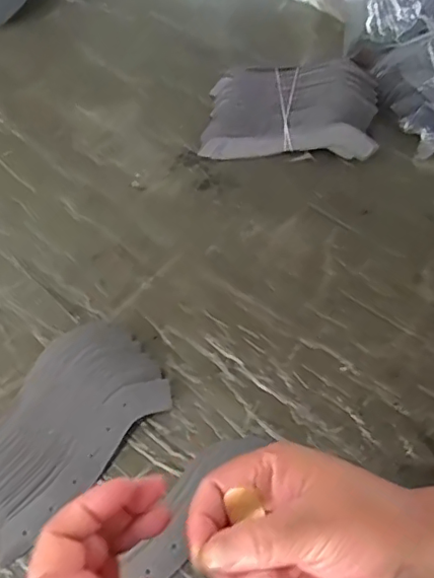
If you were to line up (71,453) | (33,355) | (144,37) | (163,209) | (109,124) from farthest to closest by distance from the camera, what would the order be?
(144,37) > (109,124) > (163,209) > (33,355) > (71,453)

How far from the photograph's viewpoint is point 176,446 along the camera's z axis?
1.424 feet

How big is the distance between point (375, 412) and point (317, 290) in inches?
4.79

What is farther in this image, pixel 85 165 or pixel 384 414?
pixel 85 165

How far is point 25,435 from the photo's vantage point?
0.429 m

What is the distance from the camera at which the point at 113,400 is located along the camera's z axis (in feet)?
1.435

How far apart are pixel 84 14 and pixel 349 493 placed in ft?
2.349

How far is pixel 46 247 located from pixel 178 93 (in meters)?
0.253

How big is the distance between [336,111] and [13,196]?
1.129ft

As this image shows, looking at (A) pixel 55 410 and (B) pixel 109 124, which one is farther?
(B) pixel 109 124

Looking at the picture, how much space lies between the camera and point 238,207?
0.578 meters

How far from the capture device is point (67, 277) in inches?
20.71

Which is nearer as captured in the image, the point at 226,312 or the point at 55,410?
the point at 55,410

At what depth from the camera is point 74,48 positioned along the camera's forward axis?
0.724 m

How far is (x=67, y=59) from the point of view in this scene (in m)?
0.711

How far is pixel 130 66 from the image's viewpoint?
0.708m

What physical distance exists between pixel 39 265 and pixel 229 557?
361mm

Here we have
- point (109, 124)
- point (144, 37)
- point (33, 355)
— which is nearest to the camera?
point (33, 355)

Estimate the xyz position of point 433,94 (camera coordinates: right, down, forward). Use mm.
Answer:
(227, -203, 591)

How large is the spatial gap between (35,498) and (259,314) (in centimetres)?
23.2

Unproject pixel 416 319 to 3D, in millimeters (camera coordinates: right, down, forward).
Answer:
(175, 27, 492)

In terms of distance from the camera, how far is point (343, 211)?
56.1 cm

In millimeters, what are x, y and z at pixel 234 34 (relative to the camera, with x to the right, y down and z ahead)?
(23, -329, 740)
